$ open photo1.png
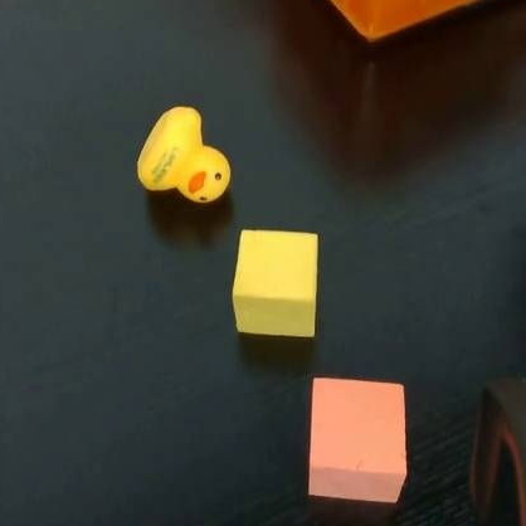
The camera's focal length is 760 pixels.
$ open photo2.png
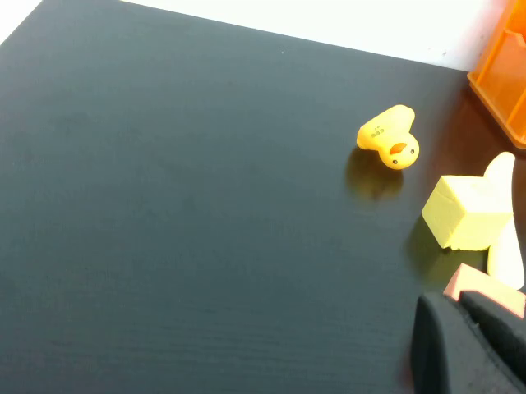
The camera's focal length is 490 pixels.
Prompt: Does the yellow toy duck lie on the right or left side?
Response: Right.

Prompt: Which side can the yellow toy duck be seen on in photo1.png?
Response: Left.

